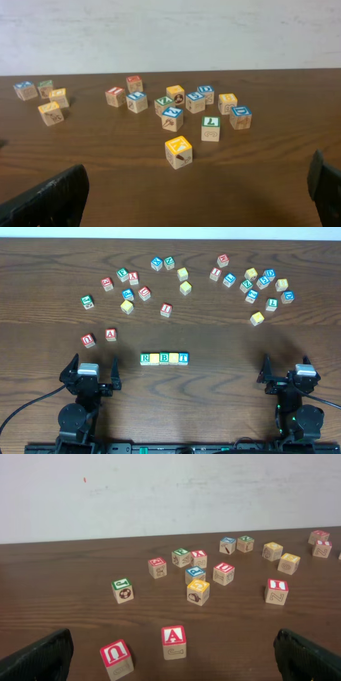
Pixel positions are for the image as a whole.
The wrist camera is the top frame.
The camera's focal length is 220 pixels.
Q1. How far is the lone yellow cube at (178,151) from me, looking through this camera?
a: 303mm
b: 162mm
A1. a

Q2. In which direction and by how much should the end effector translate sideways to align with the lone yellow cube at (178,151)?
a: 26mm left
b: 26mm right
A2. a

